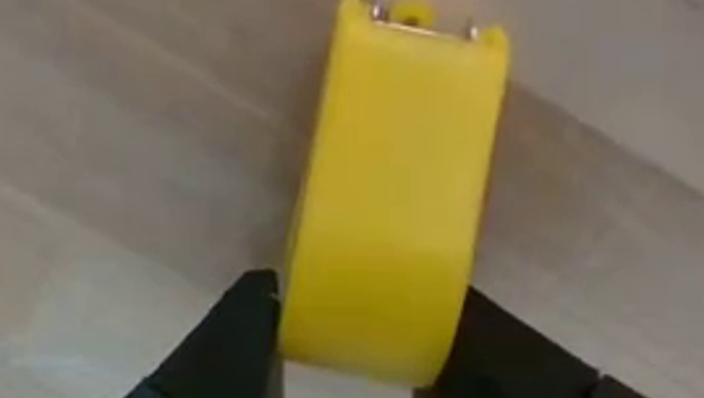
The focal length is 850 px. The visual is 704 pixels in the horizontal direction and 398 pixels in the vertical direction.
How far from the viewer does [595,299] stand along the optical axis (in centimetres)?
10.8

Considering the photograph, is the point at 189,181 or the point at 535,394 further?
the point at 189,181

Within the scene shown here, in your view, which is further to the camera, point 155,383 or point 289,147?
point 289,147

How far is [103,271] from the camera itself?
11.0cm

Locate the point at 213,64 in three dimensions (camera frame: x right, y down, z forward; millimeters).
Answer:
(-16, -15, 96)

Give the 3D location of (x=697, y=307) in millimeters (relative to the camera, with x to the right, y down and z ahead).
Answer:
(42, 13, 108)

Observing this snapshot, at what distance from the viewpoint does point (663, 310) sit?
0.108 m

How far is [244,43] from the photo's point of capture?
9.5 centimetres

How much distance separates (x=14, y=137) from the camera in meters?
0.102

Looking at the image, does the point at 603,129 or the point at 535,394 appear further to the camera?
the point at 603,129

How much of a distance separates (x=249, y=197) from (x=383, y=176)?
30 mm

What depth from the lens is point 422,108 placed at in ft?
0.254

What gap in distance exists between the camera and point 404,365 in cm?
8.3

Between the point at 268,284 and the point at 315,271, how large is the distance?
0.025 meters

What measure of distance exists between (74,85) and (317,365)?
44mm

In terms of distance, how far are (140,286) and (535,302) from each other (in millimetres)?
51

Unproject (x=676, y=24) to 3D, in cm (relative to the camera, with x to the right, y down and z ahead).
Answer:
(3.4, -1.8, 9.2)

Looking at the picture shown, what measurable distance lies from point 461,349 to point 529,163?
25 millimetres

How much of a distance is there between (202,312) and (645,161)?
5.8 cm

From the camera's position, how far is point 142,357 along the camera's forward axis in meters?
0.116

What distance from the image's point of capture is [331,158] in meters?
0.078
